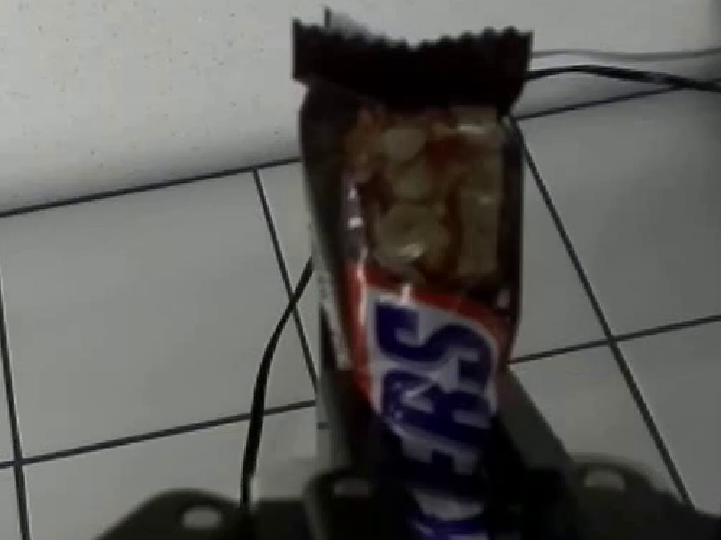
What's the range from the camera to pixel (636,48)?
(A) 388 mm
(B) 184 mm
(C) 87 mm
(D) 817 mm
D

Looking at this photo, what's the depth of the candy bar at pixel (425,207)?
(A) 590 mm
(B) 143 mm
(C) 70 mm
(D) 290 mm
B

I'd like the distance from the camera to pixel (435,241).
(A) 216 mm
(B) 143 mm
B

